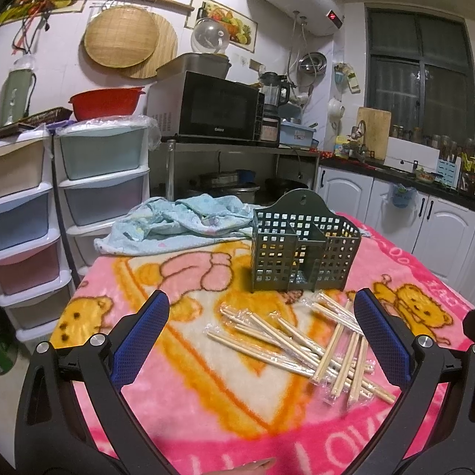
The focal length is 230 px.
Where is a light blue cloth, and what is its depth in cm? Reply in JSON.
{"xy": [159, 226], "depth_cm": 47.8}
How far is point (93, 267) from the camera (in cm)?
35.8
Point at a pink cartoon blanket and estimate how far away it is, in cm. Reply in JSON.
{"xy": [212, 406], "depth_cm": 17.6}
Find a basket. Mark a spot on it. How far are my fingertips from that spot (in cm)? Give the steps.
Where the fingertips would meet: at (257, 291), depth ≈ 13.1 cm
Basket: at (304, 246), depth ≈ 36.9 cm
Forward = object depth - fingertip depth = 36.9 - 13.1 = 23.8 cm
Right of the fingertips ≈ 7.7 cm
Down from the fingertips ≈ -1.3 cm
Straight-line distance = sqrt(forward^2 + right^2 + down^2) = sqrt(23.8^2 + 7.7^2 + (-1.3)^2) = 25.0 cm
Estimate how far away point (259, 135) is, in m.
1.063
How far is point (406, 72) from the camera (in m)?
1.415
